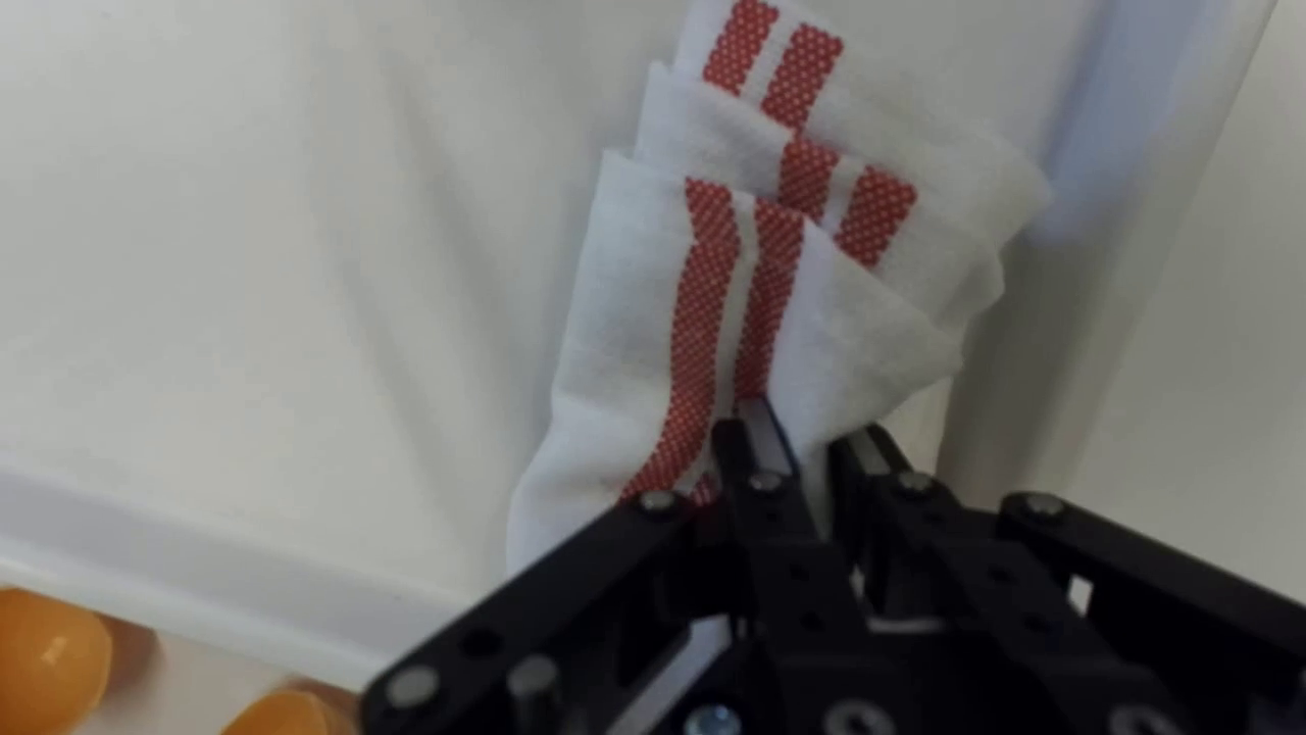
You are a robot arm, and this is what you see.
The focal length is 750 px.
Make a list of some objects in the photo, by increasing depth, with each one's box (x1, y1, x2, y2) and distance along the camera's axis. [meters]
1. white plastic tray: [0, 0, 1135, 686]; 0.196 m
2. orange plastic cup: [0, 589, 113, 735]; 0.216 m

